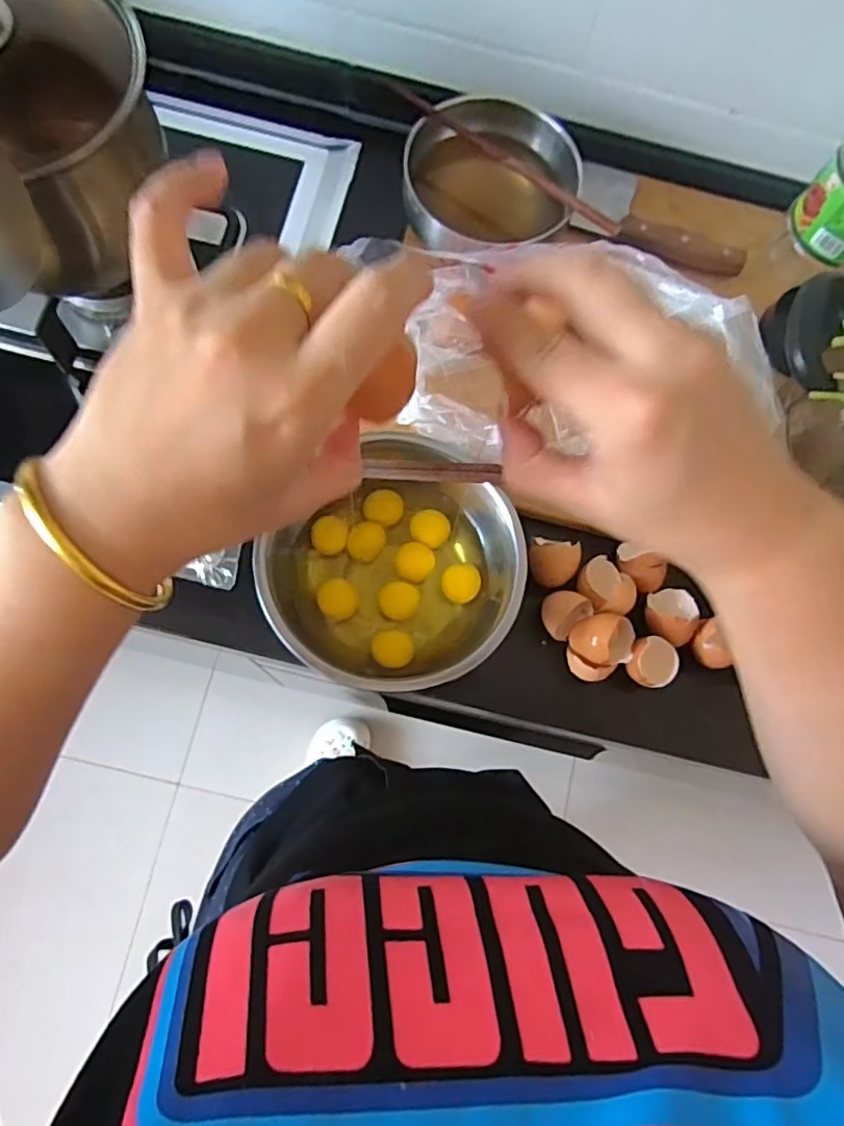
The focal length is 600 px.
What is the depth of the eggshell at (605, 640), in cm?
50.4
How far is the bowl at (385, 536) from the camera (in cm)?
49.6
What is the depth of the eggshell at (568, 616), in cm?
52.3
